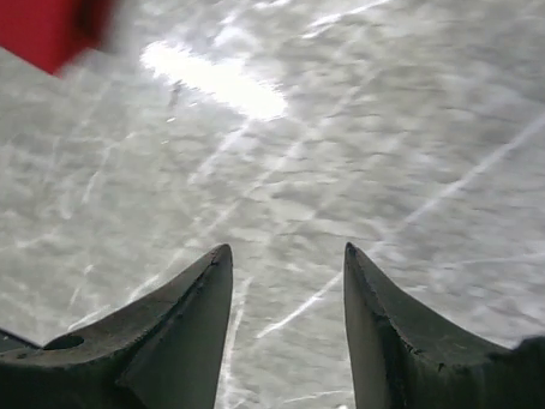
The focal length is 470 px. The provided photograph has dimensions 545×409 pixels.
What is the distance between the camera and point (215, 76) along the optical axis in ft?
0.84

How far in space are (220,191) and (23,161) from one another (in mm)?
134

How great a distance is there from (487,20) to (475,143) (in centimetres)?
5.9

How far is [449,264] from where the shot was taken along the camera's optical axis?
0.881 ft

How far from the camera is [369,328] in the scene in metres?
0.09

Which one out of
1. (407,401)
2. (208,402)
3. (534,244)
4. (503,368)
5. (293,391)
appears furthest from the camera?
(293,391)

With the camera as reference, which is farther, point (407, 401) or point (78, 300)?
point (78, 300)

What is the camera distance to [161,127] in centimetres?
27.8

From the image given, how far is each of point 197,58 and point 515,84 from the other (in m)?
0.16

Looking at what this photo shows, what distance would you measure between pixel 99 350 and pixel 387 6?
0.20m

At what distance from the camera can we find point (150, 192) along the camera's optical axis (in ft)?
0.98

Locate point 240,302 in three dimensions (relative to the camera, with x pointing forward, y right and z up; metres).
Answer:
(0.319, -0.021, -0.066)

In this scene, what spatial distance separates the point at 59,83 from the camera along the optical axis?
0.28 metres

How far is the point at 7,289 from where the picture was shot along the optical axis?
1.219 feet

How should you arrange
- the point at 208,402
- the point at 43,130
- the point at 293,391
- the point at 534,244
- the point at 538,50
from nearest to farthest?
the point at 208,402 → the point at 538,50 → the point at 534,244 → the point at 43,130 → the point at 293,391

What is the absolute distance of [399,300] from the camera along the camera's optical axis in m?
0.10

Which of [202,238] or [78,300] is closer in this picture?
[202,238]

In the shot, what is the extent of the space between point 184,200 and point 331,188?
93 mm

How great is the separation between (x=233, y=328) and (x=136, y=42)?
19.4 cm

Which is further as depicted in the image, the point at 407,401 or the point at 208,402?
the point at 208,402

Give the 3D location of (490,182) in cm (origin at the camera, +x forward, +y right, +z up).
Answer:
(24.2, 11.5, 1.1)

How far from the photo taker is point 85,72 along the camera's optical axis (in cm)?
27.5

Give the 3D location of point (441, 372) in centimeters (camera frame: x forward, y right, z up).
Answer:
(4.4, 1.6, -1.6)
